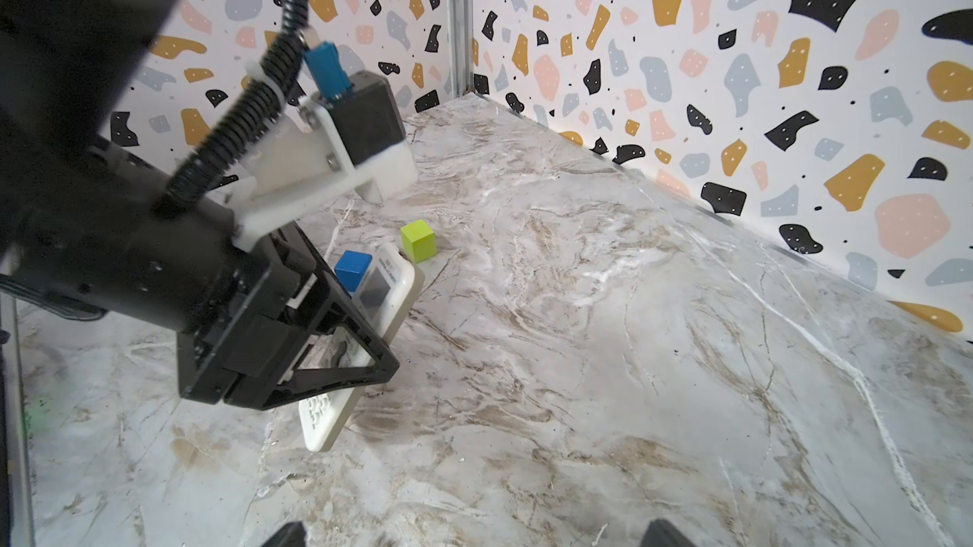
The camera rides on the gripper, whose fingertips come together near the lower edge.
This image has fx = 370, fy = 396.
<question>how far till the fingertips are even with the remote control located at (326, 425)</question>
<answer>4.8 in</answer>
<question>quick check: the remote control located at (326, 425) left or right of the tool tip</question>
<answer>left</answer>
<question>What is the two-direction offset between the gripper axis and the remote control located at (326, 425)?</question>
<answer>left 3.6 in; down 2.7 in</answer>
